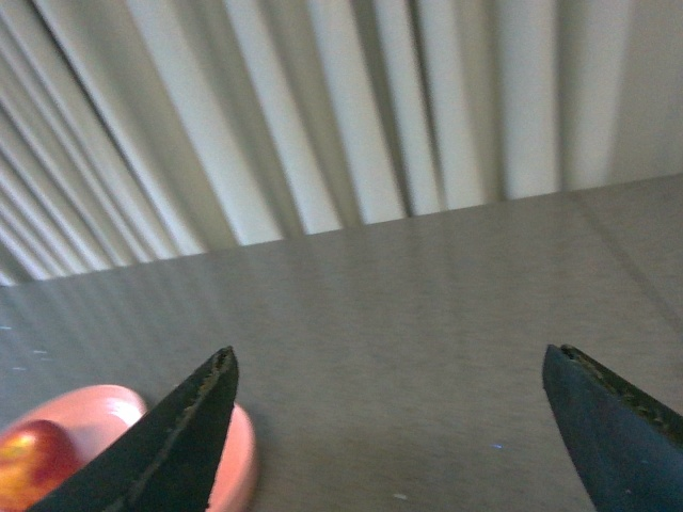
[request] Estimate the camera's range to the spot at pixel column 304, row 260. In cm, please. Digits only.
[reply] 64.7
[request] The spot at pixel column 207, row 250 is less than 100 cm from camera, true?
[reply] yes
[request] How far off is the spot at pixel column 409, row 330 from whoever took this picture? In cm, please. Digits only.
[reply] 46.5
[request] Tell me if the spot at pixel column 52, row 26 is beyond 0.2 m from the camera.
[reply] yes
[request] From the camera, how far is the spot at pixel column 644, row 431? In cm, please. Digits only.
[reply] 7.1
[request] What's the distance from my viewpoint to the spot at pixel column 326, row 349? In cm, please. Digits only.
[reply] 47.3
